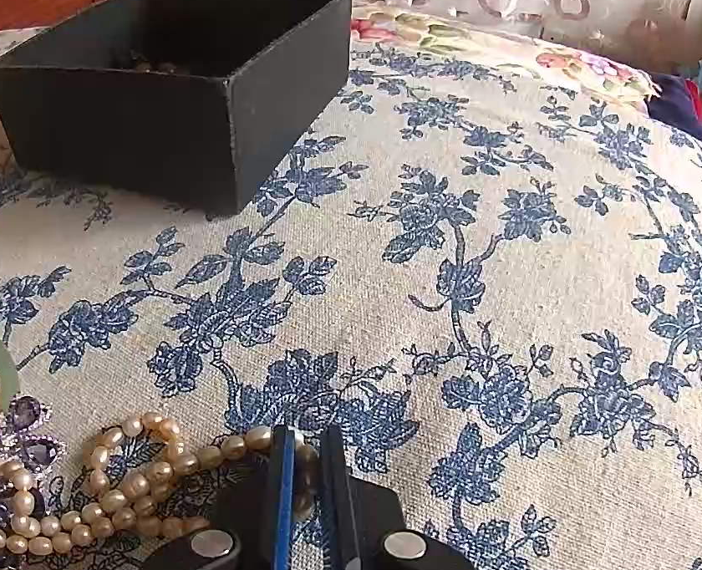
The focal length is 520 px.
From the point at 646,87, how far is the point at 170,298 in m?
1.319

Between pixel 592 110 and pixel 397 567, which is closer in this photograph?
pixel 397 567

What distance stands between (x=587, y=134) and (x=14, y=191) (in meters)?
0.298

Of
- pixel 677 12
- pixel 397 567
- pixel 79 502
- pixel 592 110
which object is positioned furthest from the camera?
pixel 677 12

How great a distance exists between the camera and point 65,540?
0.097 meters

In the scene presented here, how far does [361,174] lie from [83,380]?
5.34 inches

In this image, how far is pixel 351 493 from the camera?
0.094 metres

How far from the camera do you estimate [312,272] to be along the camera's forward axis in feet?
0.564

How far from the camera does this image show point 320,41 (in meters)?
0.207

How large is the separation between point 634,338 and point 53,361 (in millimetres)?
194

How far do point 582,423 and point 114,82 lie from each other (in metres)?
0.189

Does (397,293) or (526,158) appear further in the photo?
(526,158)

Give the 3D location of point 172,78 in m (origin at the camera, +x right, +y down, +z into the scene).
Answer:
(-0.056, -0.068, 0.150)

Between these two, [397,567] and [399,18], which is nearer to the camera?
[397,567]

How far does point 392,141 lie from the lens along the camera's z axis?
0.766 feet

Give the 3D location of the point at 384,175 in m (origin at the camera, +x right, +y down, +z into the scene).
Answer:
(0.015, -0.046, 0.213)

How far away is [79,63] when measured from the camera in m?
0.222

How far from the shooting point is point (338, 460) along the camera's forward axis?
0.105 metres

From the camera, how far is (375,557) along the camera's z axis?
0.253ft

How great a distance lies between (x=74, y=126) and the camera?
178 millimetres

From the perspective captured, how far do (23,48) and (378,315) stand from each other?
200mm

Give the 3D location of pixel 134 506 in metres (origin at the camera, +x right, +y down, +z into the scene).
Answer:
(-0.052, 0.054, 0.109)

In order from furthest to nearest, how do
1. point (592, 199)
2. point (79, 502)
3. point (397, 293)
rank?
point (592, 199) → point (397, 293) → point (79, 502)
